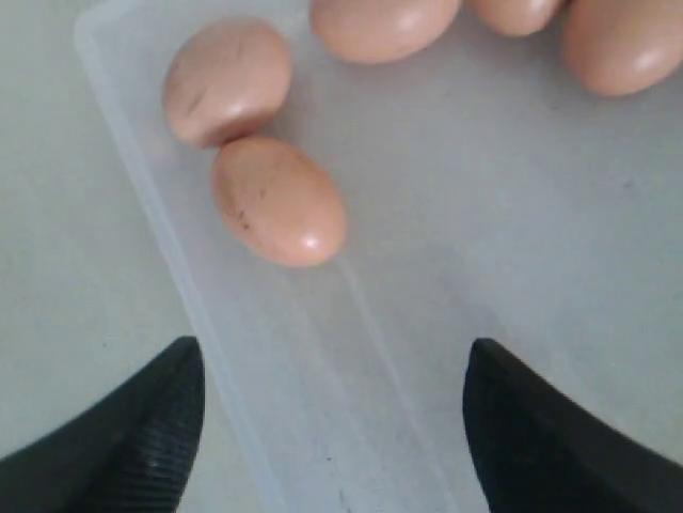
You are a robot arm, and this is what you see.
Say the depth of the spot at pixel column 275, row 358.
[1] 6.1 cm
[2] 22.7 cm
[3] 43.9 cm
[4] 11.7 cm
[2]
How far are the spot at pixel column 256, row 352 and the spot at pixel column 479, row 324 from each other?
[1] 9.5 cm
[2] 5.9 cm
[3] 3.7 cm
[1]
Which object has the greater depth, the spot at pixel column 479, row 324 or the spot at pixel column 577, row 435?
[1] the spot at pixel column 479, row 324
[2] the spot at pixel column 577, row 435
[1]
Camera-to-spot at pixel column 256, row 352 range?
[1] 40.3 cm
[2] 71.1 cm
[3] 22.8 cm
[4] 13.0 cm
[3]
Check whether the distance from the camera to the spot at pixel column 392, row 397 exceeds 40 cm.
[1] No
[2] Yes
[1]
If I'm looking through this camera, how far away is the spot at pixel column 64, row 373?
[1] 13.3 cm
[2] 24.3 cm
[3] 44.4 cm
[2]
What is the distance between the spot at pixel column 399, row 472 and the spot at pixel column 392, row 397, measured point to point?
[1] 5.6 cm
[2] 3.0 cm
[2]
